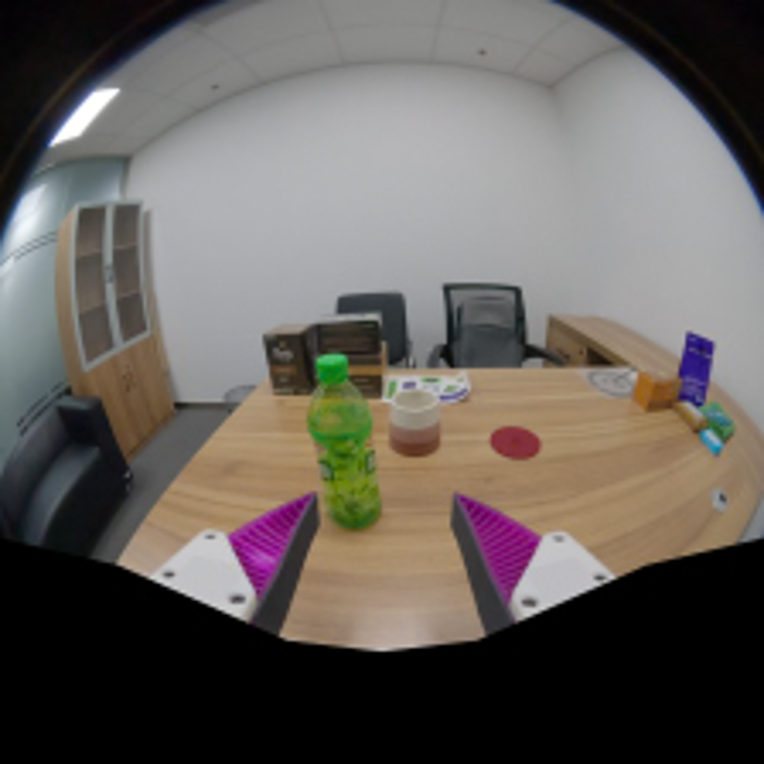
**Question:** Which horizontal direction in the frame leads the red round coaster at pixel (506,441) to the green plastic bottle at pixel (339,414)?
[a] right [b] left
**Answer:** b

**Question:** Hey, the place where the white cup at pixel (414,414) is: how would the red round coaster at pixel (506,441) have to move to get there, in the camera's left/right, up/down and forward/back?
[a] 15.8cm left, 5.3cm up, 3.4cm back [b] 15.8cm right, 5.3cm down, 3.4cm back [c] 15.8cm left, 5.3cm down, 3.4cm back [d] 15.8cm right, 5.3cm up, 3.4cm back
**Answer:** a

**Question:** From the camera's viewpoint, does the white cup at pixel (414,414) sit closer or farther than the green plastic bottle at pixel (339,414)?
[a] closer [b] farther
**Answer:** b

**Question:** Is the green plastic bottle at pixel (339,414) under 8.1cm wide?
[a] No [b] Yes
**Answer:** b

